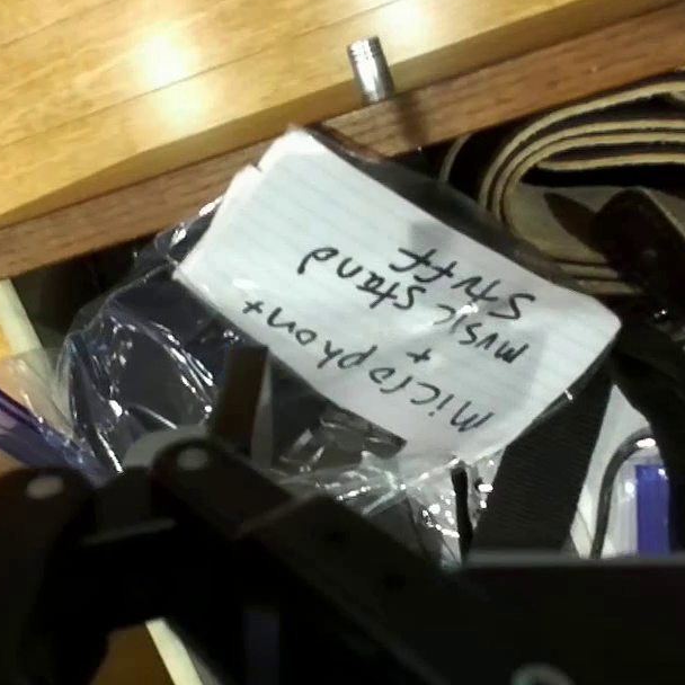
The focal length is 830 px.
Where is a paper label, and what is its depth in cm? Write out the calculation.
Position in the image: (389, 301)
Endpoints: (321, 395), (469, 203)
Size in pixels = √((469 - 321)² + (395 - 203)²) = 242 px
Physical size ≈ 7.7 cm
Distance from the camera = focal length × physical size / size in pixels = 830 × 7.7 / 242 = 26.4 cm
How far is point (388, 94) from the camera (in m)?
0.234
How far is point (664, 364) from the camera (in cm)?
26.4
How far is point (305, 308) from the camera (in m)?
0.244
